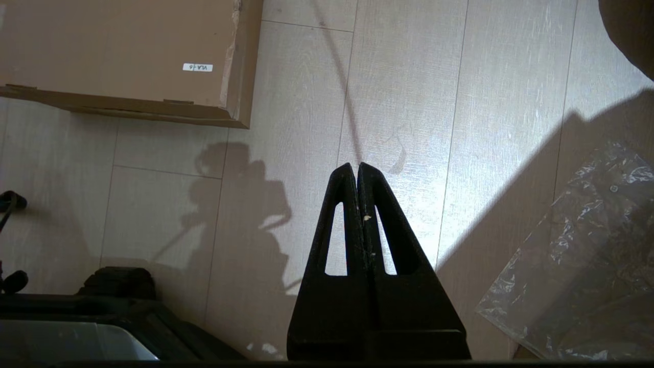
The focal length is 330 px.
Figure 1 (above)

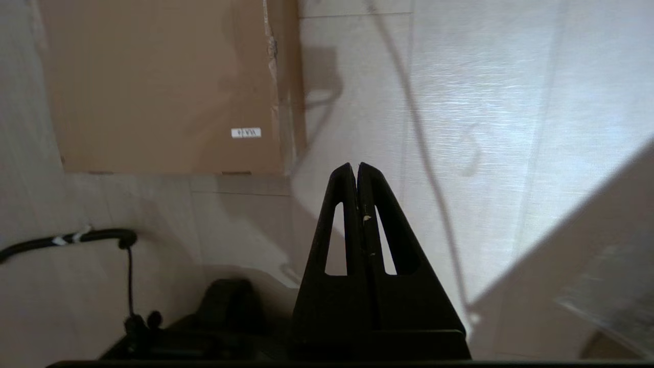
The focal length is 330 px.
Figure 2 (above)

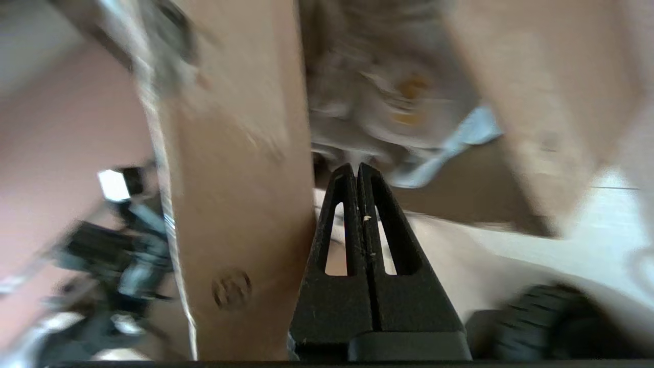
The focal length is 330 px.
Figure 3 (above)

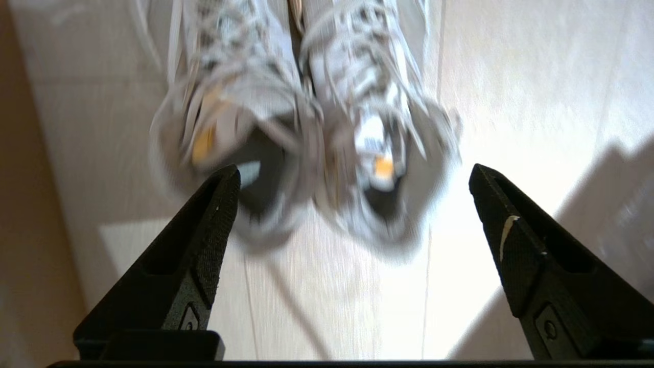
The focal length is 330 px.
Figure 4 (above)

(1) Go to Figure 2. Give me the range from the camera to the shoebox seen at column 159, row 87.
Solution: approximately 0.411 m
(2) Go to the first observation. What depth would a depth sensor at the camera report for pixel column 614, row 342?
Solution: approximately 0.551 m
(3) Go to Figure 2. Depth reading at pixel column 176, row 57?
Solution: approximately 0.393 m
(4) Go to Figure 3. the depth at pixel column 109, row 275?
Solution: approximately 0.406 m
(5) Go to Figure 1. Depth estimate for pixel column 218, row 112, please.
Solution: approximately 0.459 m
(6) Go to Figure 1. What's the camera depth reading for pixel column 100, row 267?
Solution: approximately 0.586 m
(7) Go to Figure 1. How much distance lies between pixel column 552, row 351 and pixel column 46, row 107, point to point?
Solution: approximately 0.992 m
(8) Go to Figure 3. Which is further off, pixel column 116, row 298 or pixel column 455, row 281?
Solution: pixel column 455, row 281
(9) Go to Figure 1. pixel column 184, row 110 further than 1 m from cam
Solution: nope
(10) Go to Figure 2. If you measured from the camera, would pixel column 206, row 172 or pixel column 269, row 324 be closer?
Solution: pixel column 206, row 172
